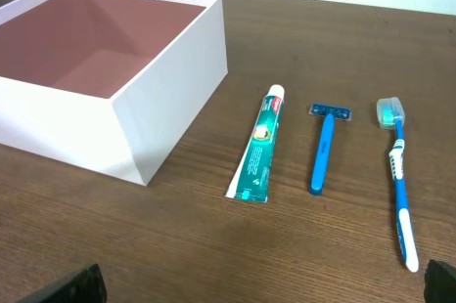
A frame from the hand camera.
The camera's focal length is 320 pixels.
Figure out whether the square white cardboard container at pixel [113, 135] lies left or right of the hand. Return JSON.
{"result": "left"}
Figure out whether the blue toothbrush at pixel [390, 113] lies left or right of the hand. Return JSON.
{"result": "right"}
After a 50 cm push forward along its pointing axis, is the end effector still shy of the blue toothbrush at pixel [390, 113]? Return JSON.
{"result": false}
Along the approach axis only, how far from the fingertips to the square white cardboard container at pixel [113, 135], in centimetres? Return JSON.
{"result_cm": 14.9}
